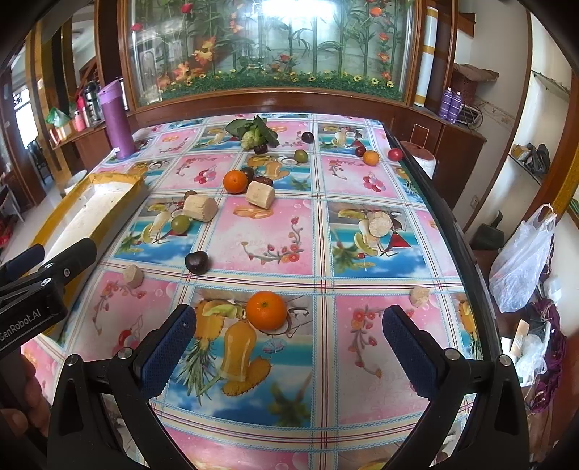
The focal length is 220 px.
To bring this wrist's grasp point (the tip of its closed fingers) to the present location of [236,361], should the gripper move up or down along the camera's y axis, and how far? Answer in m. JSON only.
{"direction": "down", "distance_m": 0.067}

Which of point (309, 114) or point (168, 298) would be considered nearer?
point (168, 298)

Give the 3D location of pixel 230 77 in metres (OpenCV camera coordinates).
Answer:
(-0.344, -0.987, 1.039)

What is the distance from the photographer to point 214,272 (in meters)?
0.231

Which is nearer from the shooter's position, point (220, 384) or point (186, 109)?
point (220, 384)

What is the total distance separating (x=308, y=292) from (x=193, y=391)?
0.146 m

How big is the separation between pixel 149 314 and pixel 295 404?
168 mm

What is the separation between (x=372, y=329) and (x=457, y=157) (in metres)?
1.481

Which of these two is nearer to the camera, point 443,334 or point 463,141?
point 443,334

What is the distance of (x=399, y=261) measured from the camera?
0.243m

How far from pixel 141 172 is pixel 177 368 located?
0.410 m

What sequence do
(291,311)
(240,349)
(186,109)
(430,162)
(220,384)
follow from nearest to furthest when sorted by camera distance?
(220,384) → (240,349) → (291,311) → (430,162) → (186,109)

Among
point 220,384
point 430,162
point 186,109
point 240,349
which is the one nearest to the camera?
point 220,384

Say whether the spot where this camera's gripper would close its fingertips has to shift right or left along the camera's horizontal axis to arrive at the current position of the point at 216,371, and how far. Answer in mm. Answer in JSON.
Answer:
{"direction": "left", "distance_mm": 62}

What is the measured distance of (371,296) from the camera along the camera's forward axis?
0.213m

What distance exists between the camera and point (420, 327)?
0.609 ft

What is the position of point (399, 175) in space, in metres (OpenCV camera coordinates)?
(0.216, -0.127, 0.378)

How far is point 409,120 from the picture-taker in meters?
1.080

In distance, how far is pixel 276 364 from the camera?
0.551 ft

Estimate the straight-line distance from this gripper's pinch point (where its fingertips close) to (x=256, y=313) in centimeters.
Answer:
5.9

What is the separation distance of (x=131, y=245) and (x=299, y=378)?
266mm

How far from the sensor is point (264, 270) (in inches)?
9.25

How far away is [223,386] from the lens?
0.494ft

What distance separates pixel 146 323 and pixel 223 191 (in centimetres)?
22.1

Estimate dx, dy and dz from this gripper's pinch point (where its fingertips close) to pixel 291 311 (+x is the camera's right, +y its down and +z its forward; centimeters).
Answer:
(0.2, 3.0, 7.4)

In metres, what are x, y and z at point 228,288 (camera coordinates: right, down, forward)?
(-0.060, 0.048, 0.219)

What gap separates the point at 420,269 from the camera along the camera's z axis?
235 mm
